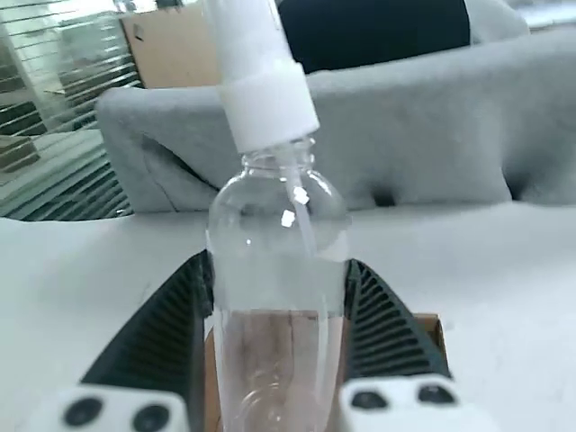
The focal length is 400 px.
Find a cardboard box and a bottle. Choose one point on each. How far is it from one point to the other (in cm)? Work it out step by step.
Cardboard box: pixel (193, 62), depth ≈ 107.1 cm
Bottle: pixel (279, 220), depth ≈ 11.7 cm
Offset in the image plane ≈ 48.6 cm
Depth offset = 107.1 − 11.7 = 95.4 cm
Total distance = √(offset in the image plane² + depth offset²) = √(48.6² + 95.4²) = 107.1 cm
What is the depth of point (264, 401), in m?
0.138
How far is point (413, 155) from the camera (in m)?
0.389
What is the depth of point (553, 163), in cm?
37.3
